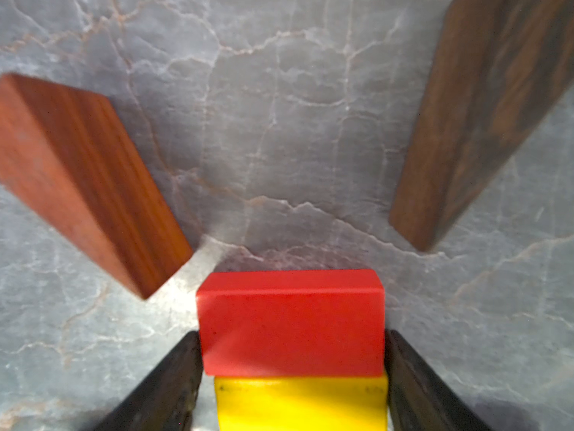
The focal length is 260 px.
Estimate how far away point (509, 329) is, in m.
0.092
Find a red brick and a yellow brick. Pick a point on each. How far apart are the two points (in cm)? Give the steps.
Red brick: at (290, 320), depth ≈ 8.0 cm
Yellow brick: at (302, 407), depth ≈ 8.4 cm
Difference in the image plane ≈ 2.9 cm
Depth difference = 8.4 − 8.0 = 0.4 cm
Total distance = √(difference in the image plane² + depth difference²) = √(2.9² + 0.4²) = 2.9 cm
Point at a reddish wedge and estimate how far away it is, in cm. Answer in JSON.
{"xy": [68, 177], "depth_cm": 6.3}
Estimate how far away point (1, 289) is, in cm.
10.1
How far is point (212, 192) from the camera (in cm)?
8.9
